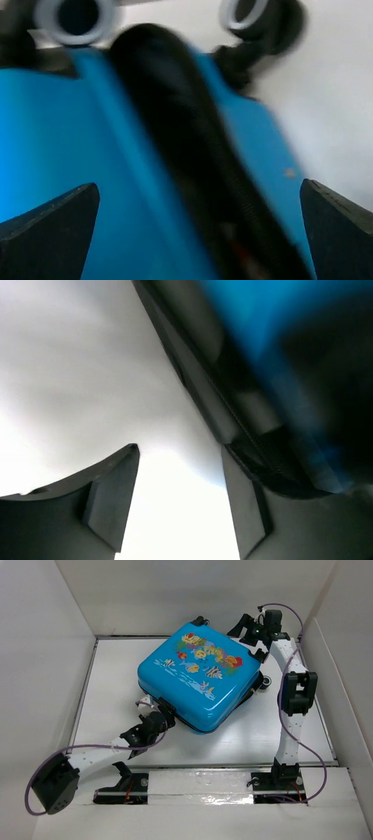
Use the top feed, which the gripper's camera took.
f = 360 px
- How far am I from the blue shell at (40, 194), measured at the fingertips?
A. 6.6cm
B. 12.4cm
- A. 6.6cm
